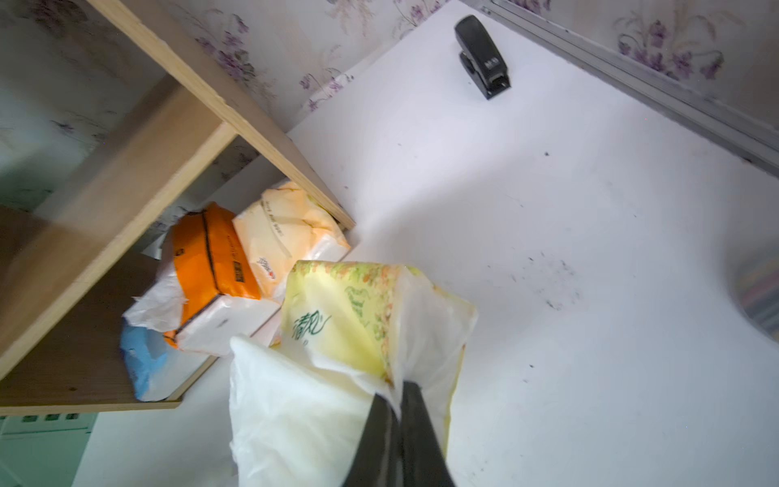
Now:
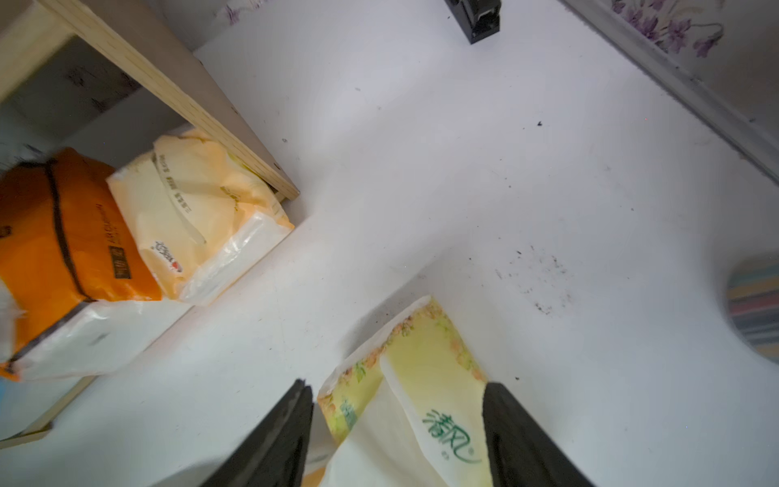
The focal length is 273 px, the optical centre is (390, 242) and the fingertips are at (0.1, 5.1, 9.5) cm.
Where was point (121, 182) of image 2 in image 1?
[241, 220]
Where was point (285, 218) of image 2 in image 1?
[344, 241]
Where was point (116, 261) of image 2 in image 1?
[236, 270]
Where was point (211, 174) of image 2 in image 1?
[296, 211]
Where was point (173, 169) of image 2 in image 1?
[273, 209]
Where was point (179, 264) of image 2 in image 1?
[273, 273]
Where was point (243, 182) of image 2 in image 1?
[316, 215]
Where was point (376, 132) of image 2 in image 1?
[413, 174]
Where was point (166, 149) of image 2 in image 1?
[269, 197]
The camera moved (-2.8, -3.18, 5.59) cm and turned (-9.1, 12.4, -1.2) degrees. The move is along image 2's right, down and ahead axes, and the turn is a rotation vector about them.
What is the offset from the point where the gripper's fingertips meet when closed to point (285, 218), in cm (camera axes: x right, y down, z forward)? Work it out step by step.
Match in image 1: (344, 241)
Lens distortion: small, but non-square pixels can throw off triangulation
Depth by eye ~ 22.5 cm
Right of the camera ~ -8.6 cm
Down from the camera ~ -1.8 cm
Offset = (right, down, depth) - fingertips = (-8.6, -1.8, 22.5) - (0.1, 5.1, 9.5) = (-8.7, -6.9, 13.0) cm
Between the fingers? no
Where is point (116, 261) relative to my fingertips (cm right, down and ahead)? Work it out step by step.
Match in image 1: (236, 270)
Lens distortion: small
With the camera's turn undone = (236, 270) rotated by (9.1, -12.4, 1.2) degrees = (146, 223)
Shift in y = 223 - 261 = -38 px
Pixels from centre = 223 - 242 = -19 px
Depth = (focal length * move down - pixels from centre * move ahead) / shift = (273 * (-3.18) - (-19) * 5.59) / (-38) = (-868.14 - (-106.21)) / (-38) = -761.93 / (-38) = 20.1 cm
Right of the camera ~ -20.3 cm
Down from the camera ~ 1.3 cm
Offset = (right, down, depth) - fingertips = (-20.3, 1.3, 20.1) - (0.1, 5.1, 9.5) = (-20.4, -3.8, 10.6) cm
Between the fingers? no
